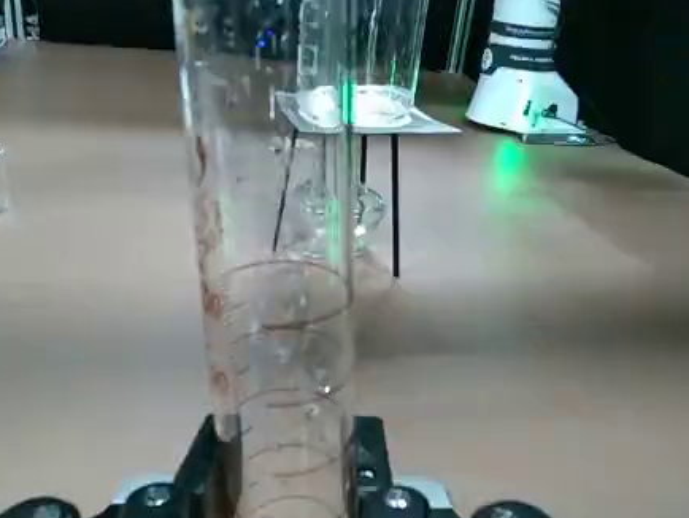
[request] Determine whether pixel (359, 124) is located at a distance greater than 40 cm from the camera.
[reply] Yes.
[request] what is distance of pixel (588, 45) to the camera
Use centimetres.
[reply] About 119 cm.
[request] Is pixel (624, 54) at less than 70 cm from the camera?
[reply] No.
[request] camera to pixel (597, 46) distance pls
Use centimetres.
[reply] About 117 cm.
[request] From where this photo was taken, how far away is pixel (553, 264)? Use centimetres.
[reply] About 60 cm.
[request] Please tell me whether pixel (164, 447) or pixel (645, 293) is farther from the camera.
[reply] Pixel (645, 293).
